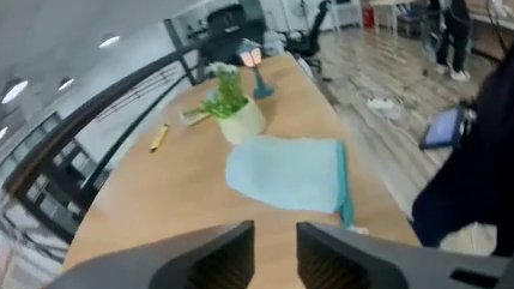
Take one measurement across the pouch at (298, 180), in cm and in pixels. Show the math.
True size ≈ 17.8 cm
Edges: (225, 176), (348, 184)
Size in the image = sqrt((348 - 225)^2 + (184 - 176)^2) = 123 px
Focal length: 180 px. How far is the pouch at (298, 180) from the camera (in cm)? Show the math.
Distance from the camera = focal length * true size / size in the image = 180 * 17.8 / 123 = 26.0 cm
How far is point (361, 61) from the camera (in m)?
2.526
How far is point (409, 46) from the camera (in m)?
2.581
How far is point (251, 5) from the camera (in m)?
4.972
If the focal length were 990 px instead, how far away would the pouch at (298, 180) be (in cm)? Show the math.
Distance from the camera = focal length * true size / size in the image = 990 * 17.8 / 123 = 143.3 cm
